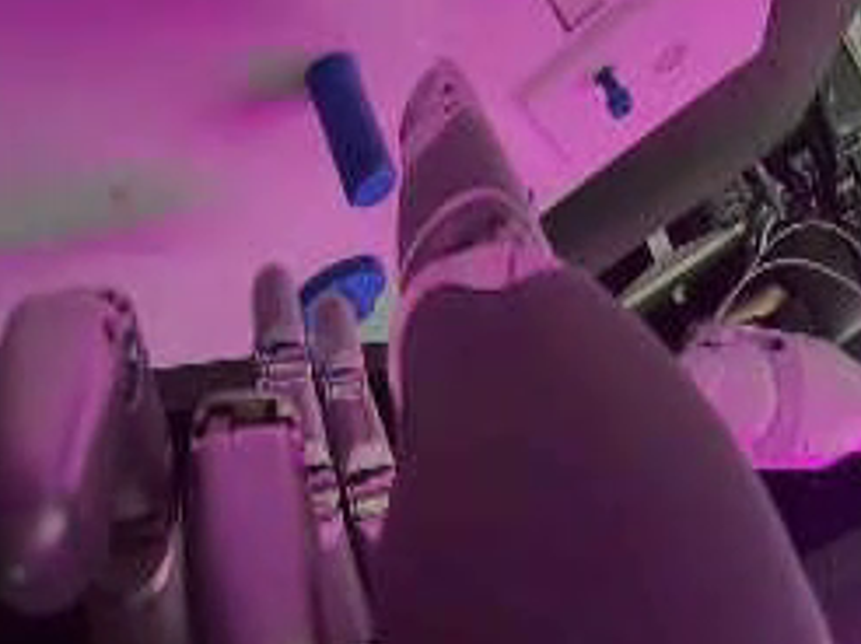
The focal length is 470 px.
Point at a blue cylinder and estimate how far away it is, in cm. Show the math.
Location: (348, 117)
Endpoints: (326, 59), (378, 200)
Size in the image = √((378 − 326)² + (200 − 59)²) = 150 px
Actual size ≈ 4.1 cm
Depth = focal length × actual size ÷ size in the image = 470 × 4.1 ÷ 150 = 12.8 cm
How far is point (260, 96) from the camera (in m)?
0.13
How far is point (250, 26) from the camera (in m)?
0.11
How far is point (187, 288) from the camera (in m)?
0.20
